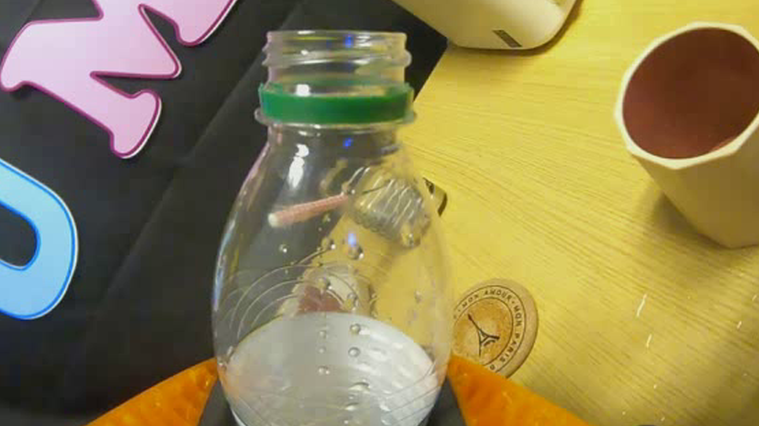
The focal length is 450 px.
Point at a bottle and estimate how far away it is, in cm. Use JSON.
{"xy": [329, 309], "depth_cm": 8.6}
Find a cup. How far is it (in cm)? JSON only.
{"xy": [717, 141], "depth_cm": 17.7}
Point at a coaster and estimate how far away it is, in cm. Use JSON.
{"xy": [493, 311], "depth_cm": 30.6}
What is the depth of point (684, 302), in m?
0.17
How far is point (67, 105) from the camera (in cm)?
58.1
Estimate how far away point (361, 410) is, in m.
0.09
